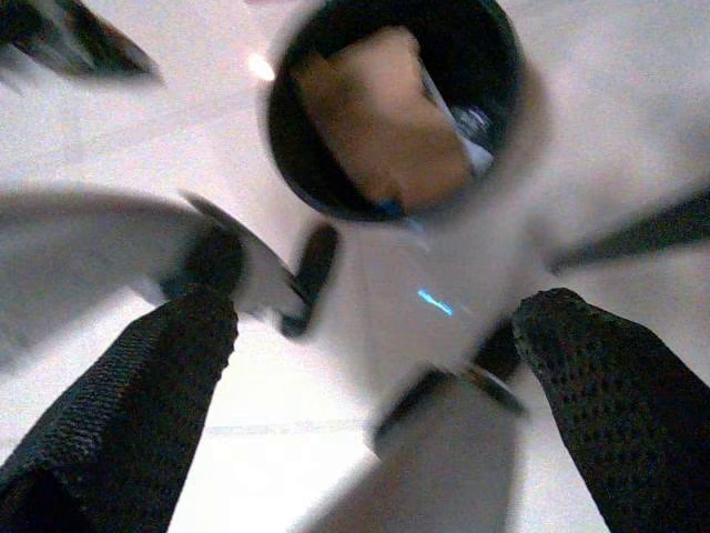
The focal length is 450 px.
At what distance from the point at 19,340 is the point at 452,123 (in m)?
0.480

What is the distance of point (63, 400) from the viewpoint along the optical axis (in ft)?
0.216

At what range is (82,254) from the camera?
262 millimetres

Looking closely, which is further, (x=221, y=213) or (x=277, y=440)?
(x=277, y=440)

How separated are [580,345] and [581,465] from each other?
2.2 centimetres

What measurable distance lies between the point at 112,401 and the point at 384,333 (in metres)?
0.625

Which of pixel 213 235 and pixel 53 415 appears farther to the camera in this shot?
pixel 213 235

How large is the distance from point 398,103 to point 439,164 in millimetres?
92

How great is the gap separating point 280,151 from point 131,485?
0.474 m

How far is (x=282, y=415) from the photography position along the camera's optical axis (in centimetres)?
73.0

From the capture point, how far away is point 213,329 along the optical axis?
0.093 meters

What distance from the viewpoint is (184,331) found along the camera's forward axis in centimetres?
8.2

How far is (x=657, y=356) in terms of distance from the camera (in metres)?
0.071

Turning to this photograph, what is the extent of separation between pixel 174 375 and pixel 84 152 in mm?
948

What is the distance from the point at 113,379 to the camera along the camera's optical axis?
0.066 m

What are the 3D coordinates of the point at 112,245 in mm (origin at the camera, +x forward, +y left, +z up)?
(283, 151, 12)

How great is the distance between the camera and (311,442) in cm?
70.1

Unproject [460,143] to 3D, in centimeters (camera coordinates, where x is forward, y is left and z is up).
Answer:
(56.0, -13.4, 15.0)

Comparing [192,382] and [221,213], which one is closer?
[192,382]

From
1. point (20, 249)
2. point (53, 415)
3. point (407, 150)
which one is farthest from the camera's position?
point (407, 150)

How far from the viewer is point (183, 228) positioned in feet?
1.165

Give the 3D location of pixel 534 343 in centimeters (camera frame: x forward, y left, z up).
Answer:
(9.7, -3.9, -1.7)

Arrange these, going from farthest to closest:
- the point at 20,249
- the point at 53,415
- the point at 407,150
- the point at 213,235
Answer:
the point at 407,150, the point at 213,235, the point at 20,249, the point at 53,415
